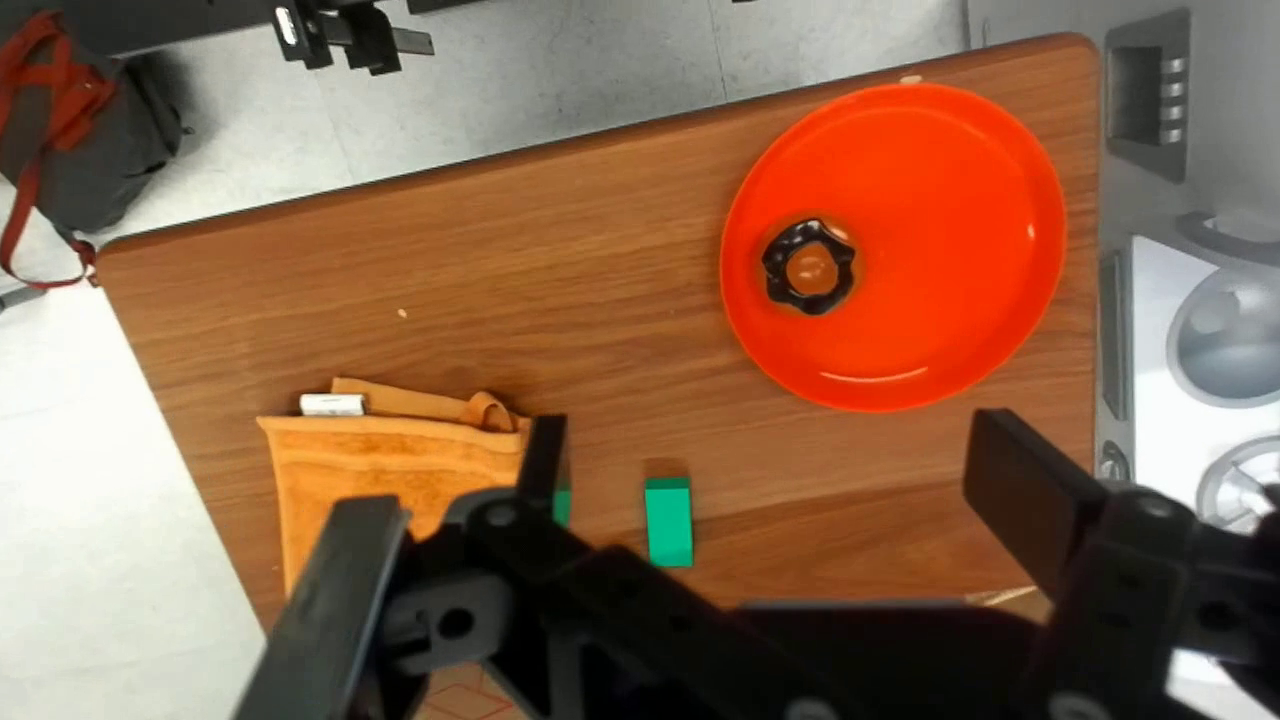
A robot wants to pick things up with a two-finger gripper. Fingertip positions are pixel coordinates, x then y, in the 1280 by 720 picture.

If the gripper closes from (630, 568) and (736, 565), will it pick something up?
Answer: No

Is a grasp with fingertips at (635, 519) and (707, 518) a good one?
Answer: Yes

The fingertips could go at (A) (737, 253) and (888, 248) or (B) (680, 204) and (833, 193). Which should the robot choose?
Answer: A

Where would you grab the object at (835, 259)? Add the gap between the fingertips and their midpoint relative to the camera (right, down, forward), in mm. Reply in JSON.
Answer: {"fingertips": [[748, 300], [879, 231]], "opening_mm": 83, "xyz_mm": [98, -56, 429]}

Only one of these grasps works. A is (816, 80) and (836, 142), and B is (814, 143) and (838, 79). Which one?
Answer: A

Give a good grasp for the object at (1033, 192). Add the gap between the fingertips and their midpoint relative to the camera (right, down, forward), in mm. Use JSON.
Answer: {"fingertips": [[1001, 213], [1077, 186]], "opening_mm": 40, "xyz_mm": [218, -90, 405]}

